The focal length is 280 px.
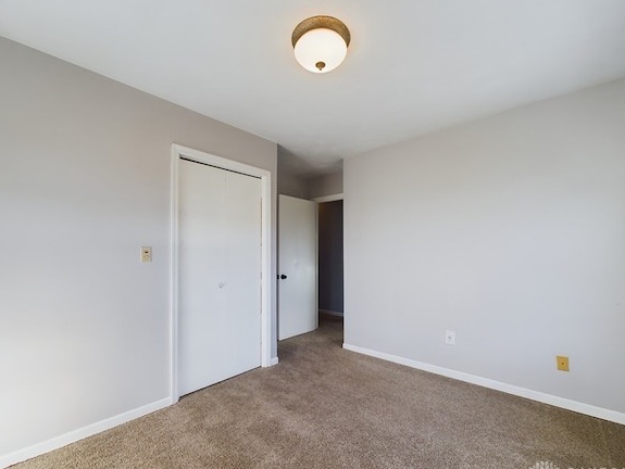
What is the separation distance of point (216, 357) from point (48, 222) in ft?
5.53

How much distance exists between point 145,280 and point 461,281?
2745mm

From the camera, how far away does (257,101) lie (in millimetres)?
2302

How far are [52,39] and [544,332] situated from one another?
154 inches

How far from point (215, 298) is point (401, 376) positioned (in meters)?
1.94

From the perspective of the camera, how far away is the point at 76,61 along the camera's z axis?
180cm

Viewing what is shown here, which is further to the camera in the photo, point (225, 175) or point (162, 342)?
point (225, 175)

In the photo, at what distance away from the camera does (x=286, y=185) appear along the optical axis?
449 centimetres

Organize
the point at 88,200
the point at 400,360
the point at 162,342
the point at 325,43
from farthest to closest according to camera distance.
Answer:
the point at 400,360 → the point at 162,342 → the point at 88,200 → the point at 325,43

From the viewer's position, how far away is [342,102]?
7.67ft

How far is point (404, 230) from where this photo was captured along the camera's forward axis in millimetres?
3138

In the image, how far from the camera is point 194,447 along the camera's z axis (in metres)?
1.75

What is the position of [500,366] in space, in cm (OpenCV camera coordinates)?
(162, 114, 251)

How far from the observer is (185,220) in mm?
2422

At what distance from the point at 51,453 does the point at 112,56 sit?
2.44 metres

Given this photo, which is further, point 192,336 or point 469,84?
point 192,336

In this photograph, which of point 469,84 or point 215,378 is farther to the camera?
point 215,378

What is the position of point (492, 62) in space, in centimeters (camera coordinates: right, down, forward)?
(116, -111, 184)

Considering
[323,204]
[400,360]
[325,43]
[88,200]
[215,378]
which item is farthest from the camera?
[323,204]

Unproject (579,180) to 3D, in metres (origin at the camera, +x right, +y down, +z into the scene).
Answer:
(2.02, -0.41, 2.18)

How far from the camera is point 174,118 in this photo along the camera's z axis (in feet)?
7.58

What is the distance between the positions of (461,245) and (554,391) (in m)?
1.30

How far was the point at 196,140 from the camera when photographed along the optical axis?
8.06 feet
